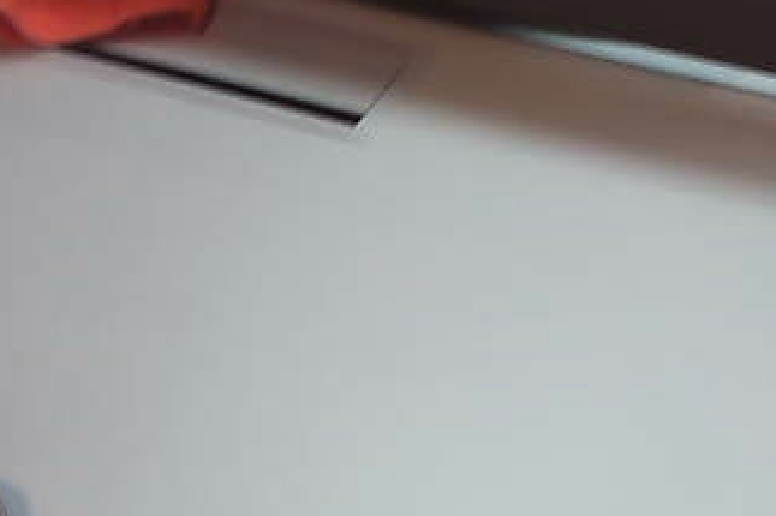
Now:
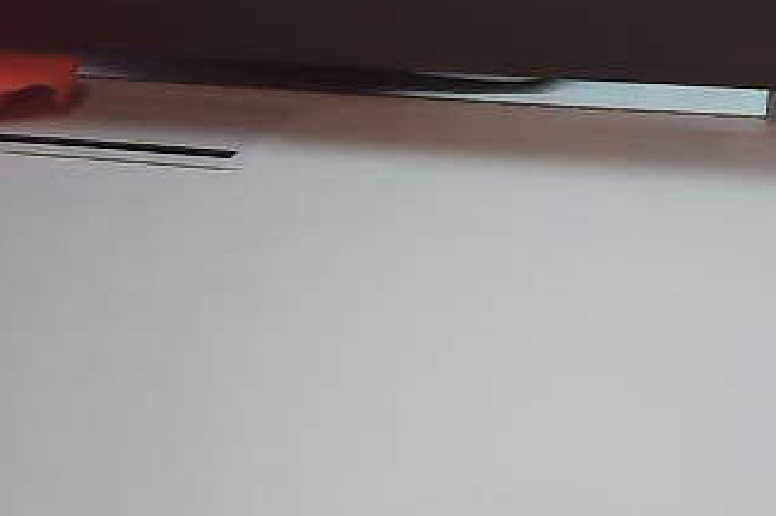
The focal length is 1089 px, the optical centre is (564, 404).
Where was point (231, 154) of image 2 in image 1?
[357, 120]
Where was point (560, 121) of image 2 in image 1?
[662, 96]
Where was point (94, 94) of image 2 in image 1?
[226, 3]
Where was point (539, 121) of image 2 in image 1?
[642, 94]
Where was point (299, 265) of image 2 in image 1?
[419, 287]
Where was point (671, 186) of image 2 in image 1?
[755, 213]
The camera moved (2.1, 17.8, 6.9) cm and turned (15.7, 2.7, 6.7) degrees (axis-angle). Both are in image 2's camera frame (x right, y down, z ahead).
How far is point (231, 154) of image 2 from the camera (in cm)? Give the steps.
In image 1: (357, 120)
Lens distortion: small
With the camera's turn undone = (357, 120) rotated by (-15.7, -2.7, -6.7) degrees = (296, 451)
Shift in y = 451 - 154 = 297 px
Pixels from centre = 451 - 404 = 47 px
Depth = (focal length · move down - pixels from centre · move ahead) / shift = (1089 · 17.8 - 47 · 6.9) / 297 = (19384.2 - 324.3) / 297 = 19059.9 / 297 = 64.2 cm
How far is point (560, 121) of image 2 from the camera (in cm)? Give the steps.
In image 1: (662, 96)
Lens distortion: small
With the camera's turn undone = (662, 96) rotated by (-15.7, -2.7, -6.7) degrees = (589, 396)
Shift in y = 396 - 121 = 275 px
Pixels from centre = 396 - 404 = -8 px
Depth = (focal length · move down - pixels from centre · move ahead) / shift = (1089 · 17.8 - (-8) · 6.9) / 275 = (19384.2 - (-55.2)) / 275 = 19439.4 / 275 = 70.7 cm
